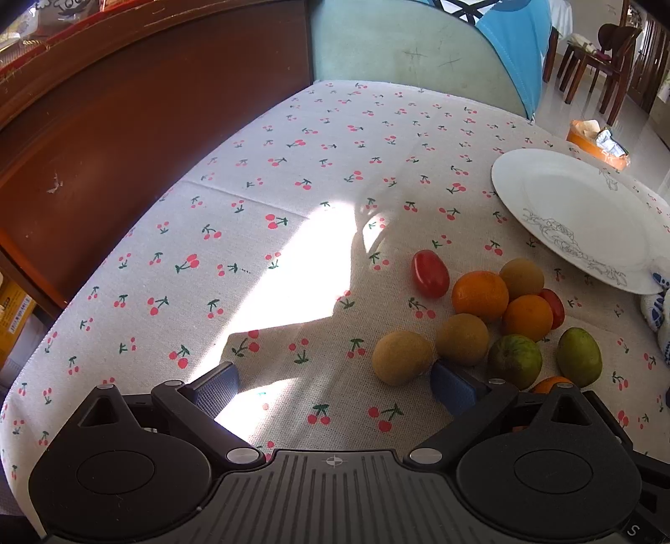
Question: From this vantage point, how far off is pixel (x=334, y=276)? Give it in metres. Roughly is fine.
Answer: Approximately 0.19m.

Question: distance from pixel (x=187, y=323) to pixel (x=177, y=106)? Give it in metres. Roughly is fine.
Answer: Approximately 0.20m.

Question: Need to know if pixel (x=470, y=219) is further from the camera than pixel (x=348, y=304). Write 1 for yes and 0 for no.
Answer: 1

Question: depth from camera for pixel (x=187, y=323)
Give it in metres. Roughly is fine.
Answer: Approximately 0.17m.

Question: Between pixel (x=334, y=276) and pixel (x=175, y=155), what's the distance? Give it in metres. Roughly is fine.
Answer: Approximately 0.20m.

